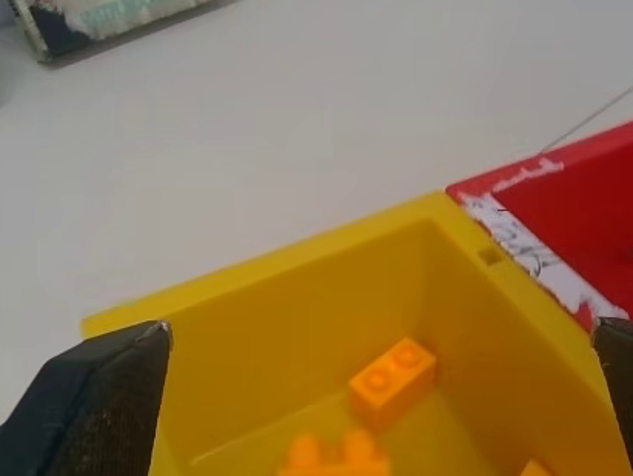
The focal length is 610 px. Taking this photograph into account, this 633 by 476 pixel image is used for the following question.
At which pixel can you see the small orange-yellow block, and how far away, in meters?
(395, 376), 0.205 meters

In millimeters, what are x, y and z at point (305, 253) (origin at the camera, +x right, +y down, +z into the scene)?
(-3, 5, 183)

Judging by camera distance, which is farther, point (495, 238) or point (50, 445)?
point (495, 238)

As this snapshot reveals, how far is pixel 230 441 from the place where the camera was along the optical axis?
0.208 meters

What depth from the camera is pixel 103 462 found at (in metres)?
0.071

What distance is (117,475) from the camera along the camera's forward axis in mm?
75

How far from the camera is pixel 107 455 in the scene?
0.072 m

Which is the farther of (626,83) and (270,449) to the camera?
(626,83)

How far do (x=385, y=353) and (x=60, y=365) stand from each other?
0.490ft

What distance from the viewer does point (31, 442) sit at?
62mm

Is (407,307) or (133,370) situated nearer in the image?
(133,370)

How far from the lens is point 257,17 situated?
0.494 m

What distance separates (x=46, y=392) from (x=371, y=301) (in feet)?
0.451

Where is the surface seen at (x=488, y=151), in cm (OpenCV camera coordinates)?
(9.6, -4.8, 33.9)

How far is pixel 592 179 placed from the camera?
215 mm

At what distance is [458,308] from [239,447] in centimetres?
8.9

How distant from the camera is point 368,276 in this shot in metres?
0.192

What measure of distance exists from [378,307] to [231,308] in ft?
0.170

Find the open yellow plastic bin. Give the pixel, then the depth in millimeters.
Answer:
[488, 315], 173 millimeters
